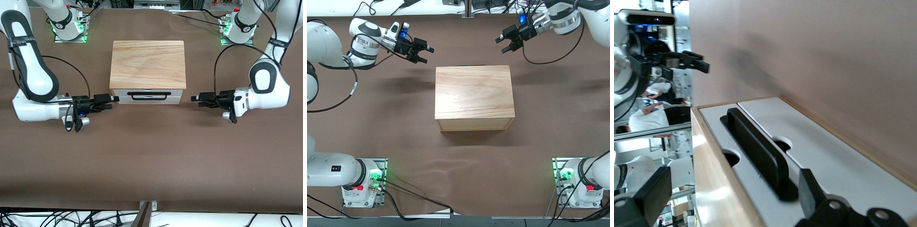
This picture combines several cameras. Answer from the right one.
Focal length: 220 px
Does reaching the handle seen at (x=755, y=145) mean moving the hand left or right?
right
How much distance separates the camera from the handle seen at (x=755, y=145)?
around 29.0 centimeters
